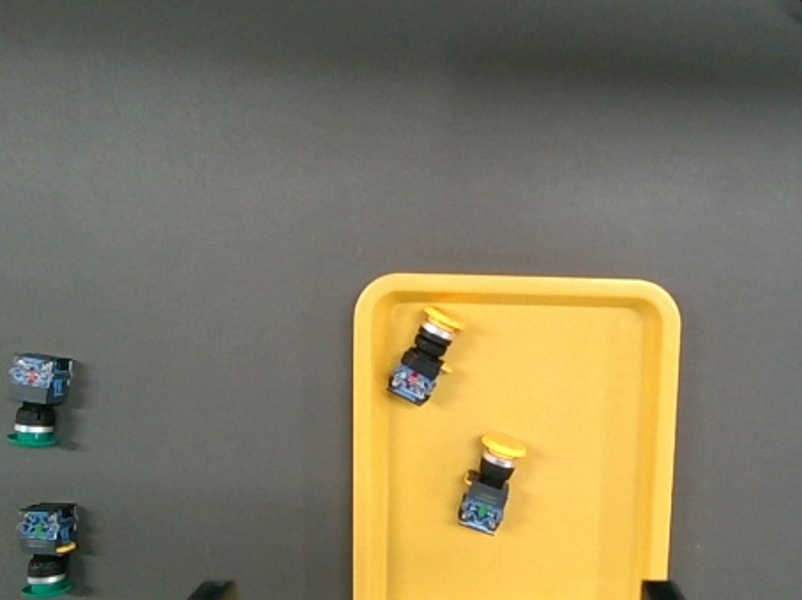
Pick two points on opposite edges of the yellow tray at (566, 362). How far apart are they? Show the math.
Real span ≈ 26.5 cm
Edge pixels: (353, 467), (669, 476)
Span in pixels = √((669 − 353)² + (476 − 467)²) = 316 px
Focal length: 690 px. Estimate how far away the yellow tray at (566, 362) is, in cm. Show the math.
Distance from the camera = focal length × real span ÷ span in pixels = 690 × 26.5 ÷ 316 = 57.9 cm
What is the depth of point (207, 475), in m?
0.605
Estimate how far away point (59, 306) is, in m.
0.594
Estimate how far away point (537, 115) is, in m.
0.563
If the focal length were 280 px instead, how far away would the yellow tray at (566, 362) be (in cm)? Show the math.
Distance from the camera = focal length × real span ÷ span in pixels = 280 × 26.5 ÷ 316 = 23.5 cm
